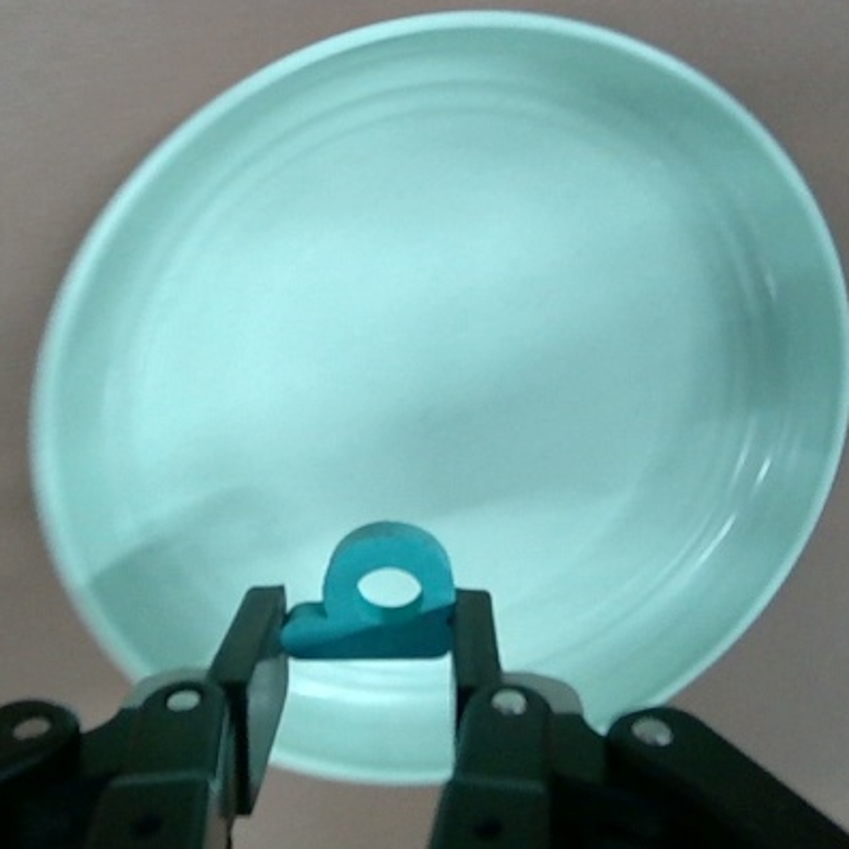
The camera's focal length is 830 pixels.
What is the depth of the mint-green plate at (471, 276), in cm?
20.1
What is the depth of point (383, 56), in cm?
17.8
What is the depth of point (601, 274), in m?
0.215
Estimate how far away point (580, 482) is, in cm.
23.2
